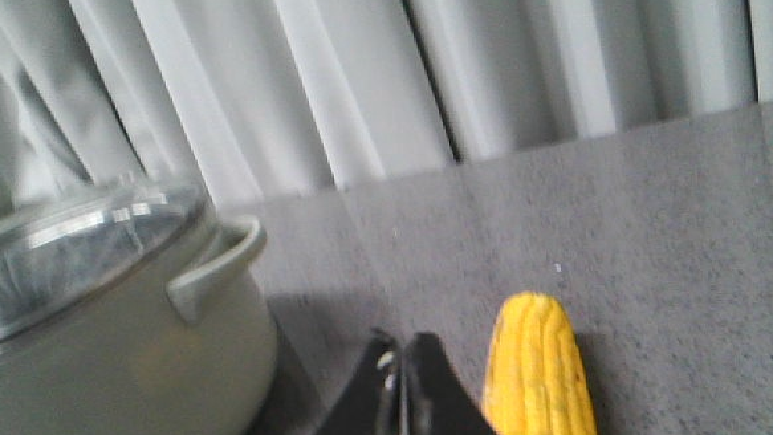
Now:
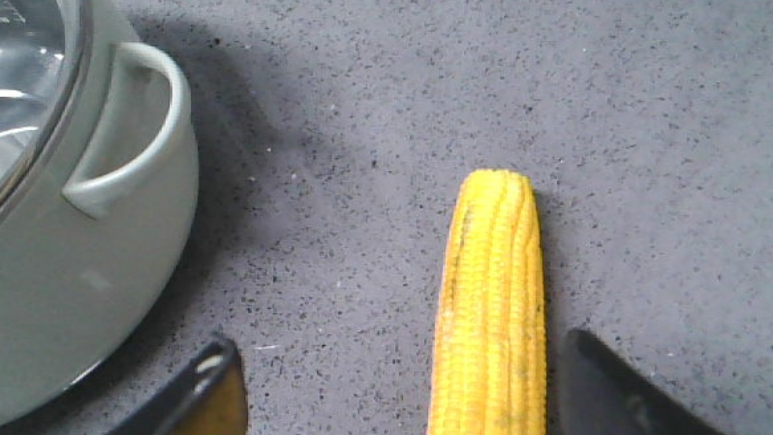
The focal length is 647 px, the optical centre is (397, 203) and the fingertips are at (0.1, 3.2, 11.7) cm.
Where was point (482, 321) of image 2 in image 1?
[517, 378]
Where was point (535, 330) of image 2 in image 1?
[574, 388]
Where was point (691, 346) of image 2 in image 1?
[760, 413]
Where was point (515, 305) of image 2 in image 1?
[549, 367]
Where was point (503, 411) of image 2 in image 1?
out of view
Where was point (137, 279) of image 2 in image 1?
[215, 410]
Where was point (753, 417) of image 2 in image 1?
out of view
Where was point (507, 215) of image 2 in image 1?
[535, 314]
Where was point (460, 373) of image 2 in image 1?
[500, 416]
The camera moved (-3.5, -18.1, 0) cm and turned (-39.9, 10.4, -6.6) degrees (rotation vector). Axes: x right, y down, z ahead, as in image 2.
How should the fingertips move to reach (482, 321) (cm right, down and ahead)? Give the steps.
In image 1: (517, 378)
Lens distortion: small
Without the rotation = (517, 378) rotated by (39.9, -10.4, 6.6) degrees = (403, -88)
Disparity in y = -88 - 321 = -409 px
Pixels from centre = -88 - 203 = -291 px
Depth = (focal length * move down - pixels from centre * move ahead) / disparity = (647 * (-18.1) - (-291) * 0) / (-409) = (-11710.7 - 0) / (-409) = -11710.7 / (-409) = 28.6 cm
Right of the camera = (x - centre x) * depth / focal length = (482 - 397) * 28.6 / 647 = 3.8 cm
Down from the camera = (y - centre y) * depth / focal length = (321 - 203) * 28.6 / 647 = 5.2 cm
Offset = (right, down, depth) - fingertips = (3.8, 5.2, 28.6) - (0.1, 3.2, 11.7) = (3.7, 2.0, 16.9) cm
Between the fingers? no
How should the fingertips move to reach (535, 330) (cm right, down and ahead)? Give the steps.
In image 1: (574, 388)
Lens distortion: small
Without the rotation = (574, 388) rotated by (39.9, -10.4, 6.6) degrees = (458, -70)
Disparity in y = -70 - 330 = -400 px
Pixels from centre = -70 - 203 = -273 px
Depth = (focal length * move down - pixels from centre * move ahead) / disparity = (647 * (-18.1) - (-273) * 0) / (-400) = (-11710.7 - 0) / (-400) = -11710.7 / (-400) = 29.3 cm
Right of the camera = (x - centre x) * depth / focal length = (535 - 397) * 29.3 / 647 = 6.2 cm
Down from the camera = (y - centre y) * depth / focal length = (330 - 203) * 29.3 / 647 = 5.8 cm
Offset = (right, down, depth) - fingertips = (6.2, 5.8, 29.3) - (0.1, 3.2, 11.7) = (6.1, 2.6, 17.6) cm
Between the fingers? no
